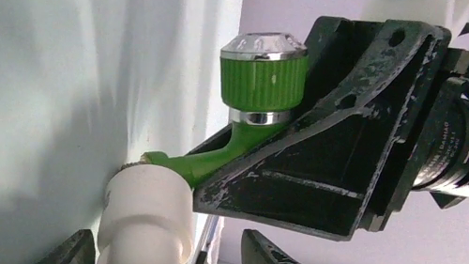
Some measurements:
Q1. If a card slides sideways across the lens and the short white pipe fitting at pixel <143, 248> is still visible after the green faucet at pixel <262, 84> is hidden, which side did the card come from, left or right?
[A] right
[B] left
A1. A

Q2. If objects are stored in an array ordered by image column, with index 0 at the left, which gets the last index: the short white pipe fitting at pixel <143, 248> or the green faucet at pixel <262, 84>?
[A] the short white pipe fitting
[B] the green faucet
A2. B

